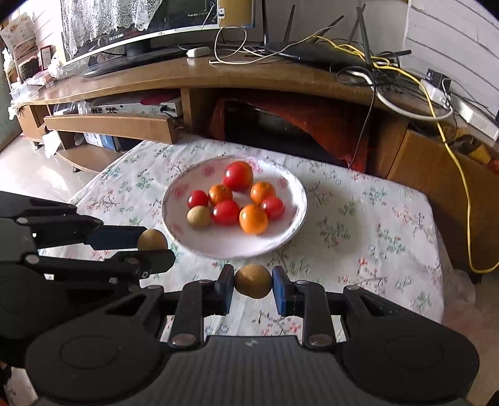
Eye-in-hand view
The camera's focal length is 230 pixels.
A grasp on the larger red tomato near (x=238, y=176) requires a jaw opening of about 0.039 meters.
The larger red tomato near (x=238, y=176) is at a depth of 0.309 meters.
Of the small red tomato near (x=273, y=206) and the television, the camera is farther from the television.
